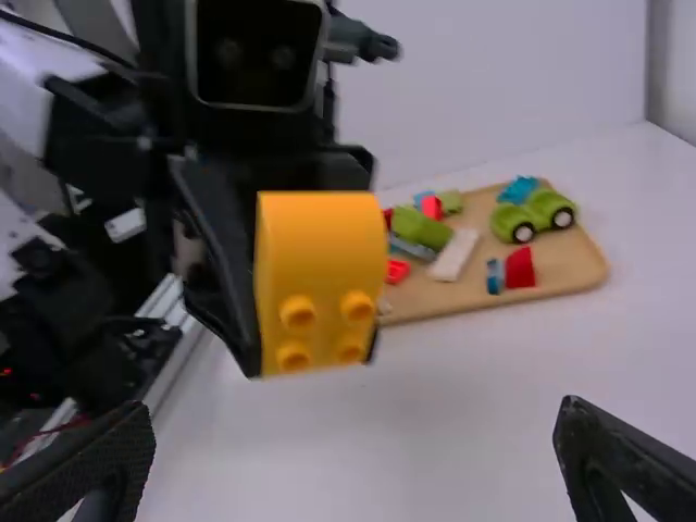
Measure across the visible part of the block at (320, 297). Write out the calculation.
Physical size ≈ 4.9 cm
Endpoints: (320, 193), (320, 369)
Size in the image = 369 - 193 = 176 px
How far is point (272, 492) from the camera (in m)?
0.344
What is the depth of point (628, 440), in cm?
7.0
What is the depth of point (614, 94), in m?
0.682
